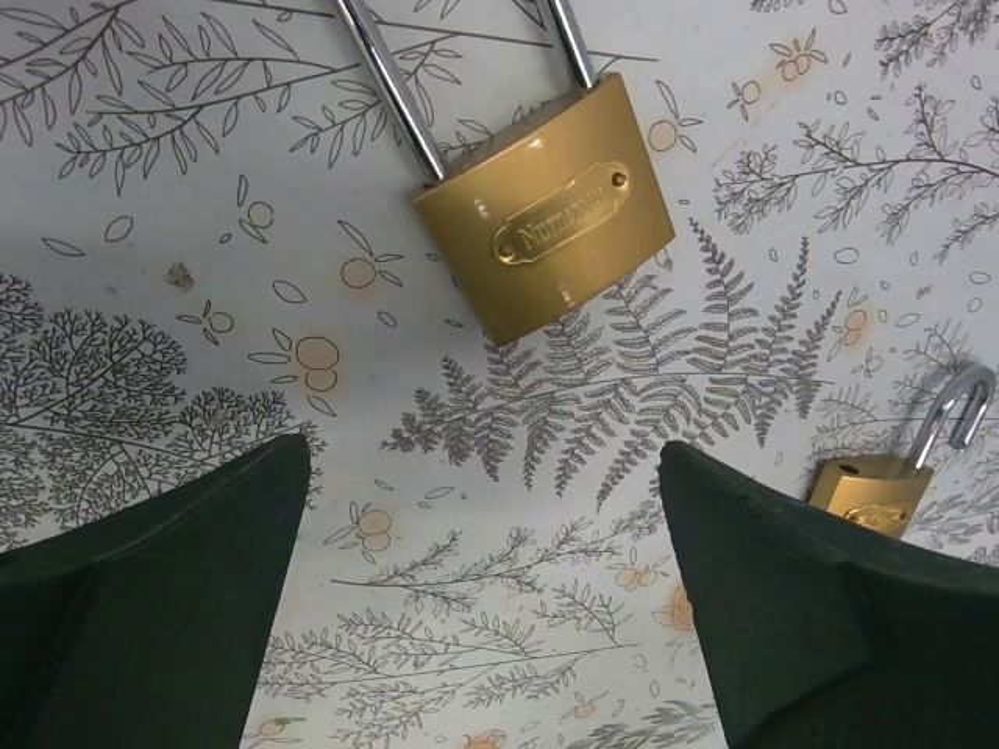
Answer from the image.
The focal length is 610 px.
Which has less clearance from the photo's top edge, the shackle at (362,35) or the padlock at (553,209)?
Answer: the shackle
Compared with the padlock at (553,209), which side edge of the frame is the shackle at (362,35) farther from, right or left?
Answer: right
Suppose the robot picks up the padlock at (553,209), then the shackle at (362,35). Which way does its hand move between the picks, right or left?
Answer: left
